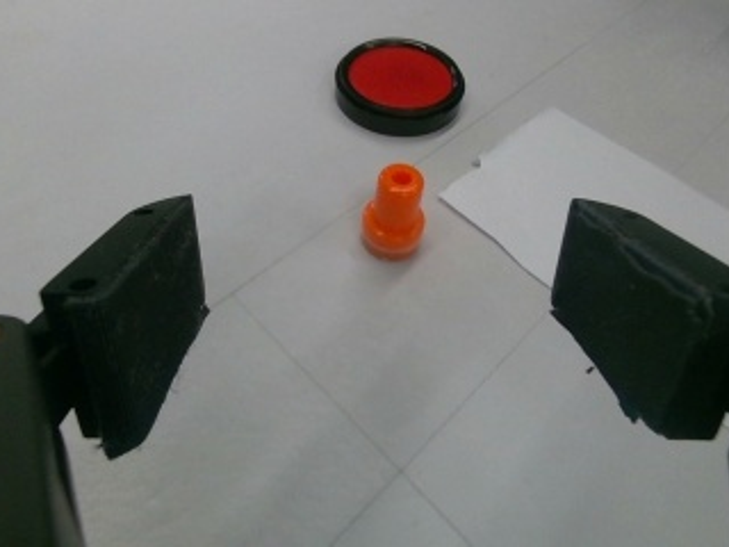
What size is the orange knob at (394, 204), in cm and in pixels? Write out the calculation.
Actual span ≈ 3.8 cm
Edge pixels: (394, 165), (394, 258)
Apparent span = 258 − 165 = 93 px
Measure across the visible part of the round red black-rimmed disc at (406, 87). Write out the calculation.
Actual span ≈ 6.5 cm
Edge pixels: (338, 87), (463, 87)
Apparent span = 463 − 338 = 125 px
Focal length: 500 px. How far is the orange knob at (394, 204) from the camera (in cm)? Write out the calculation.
Distance from the camera = focal length × actual span ÷ apparent span = 500 × 3.8 ÷ 93 = 20.4 cm
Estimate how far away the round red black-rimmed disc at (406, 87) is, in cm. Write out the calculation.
Distance from the camera = focal length × actual span ÷ apparent span = 500 × 6.5 ÷ 125 = 26.0 cm
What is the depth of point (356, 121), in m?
0.251
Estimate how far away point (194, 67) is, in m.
0.271
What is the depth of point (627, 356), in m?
0.087
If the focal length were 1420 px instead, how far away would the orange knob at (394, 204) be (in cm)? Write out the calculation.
Distance from the camera = focal length × actual span ÷ apparent span = 1420 × 3.8 ÷ 93 = 58.0 cm
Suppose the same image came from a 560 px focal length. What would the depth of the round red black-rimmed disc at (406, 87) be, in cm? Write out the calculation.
Distance from the camera = focal length × actual span ÷ apparent span = 560 × 6.5 ÷ 125 = 29.1 cm
